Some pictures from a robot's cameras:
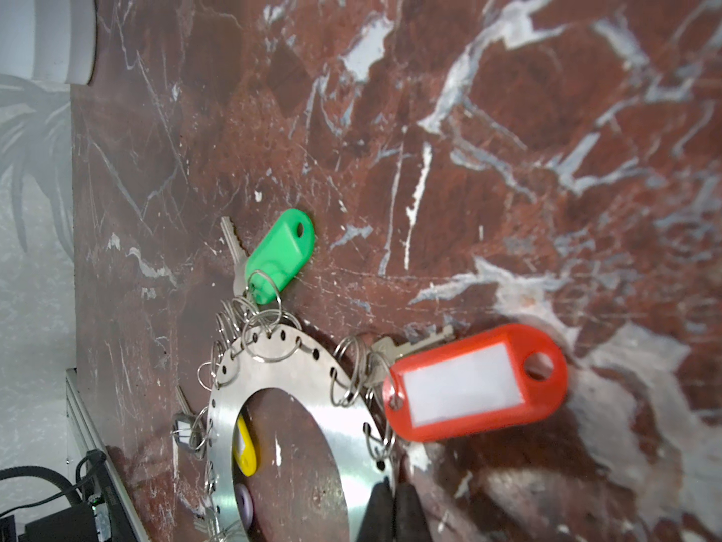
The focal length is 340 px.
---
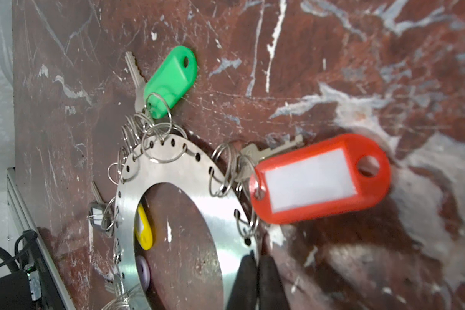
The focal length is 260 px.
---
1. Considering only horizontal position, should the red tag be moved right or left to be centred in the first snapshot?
left
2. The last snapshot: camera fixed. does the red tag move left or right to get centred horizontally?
left
